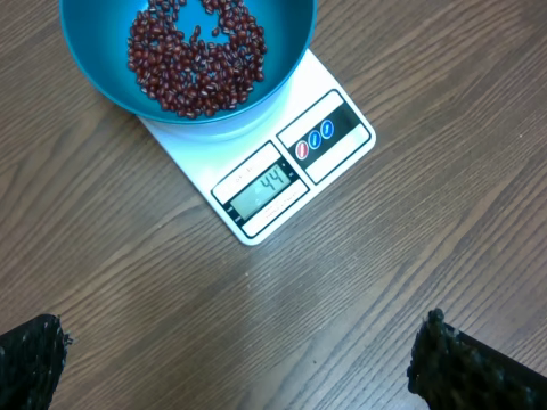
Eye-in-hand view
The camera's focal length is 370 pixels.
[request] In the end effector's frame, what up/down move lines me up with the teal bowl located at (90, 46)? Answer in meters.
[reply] 0.059 up
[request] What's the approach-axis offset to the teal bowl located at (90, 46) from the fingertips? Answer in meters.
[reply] 0.208
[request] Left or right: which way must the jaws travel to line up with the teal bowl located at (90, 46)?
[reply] left
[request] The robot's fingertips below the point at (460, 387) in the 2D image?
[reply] no
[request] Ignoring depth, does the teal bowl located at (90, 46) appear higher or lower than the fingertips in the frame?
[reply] higher
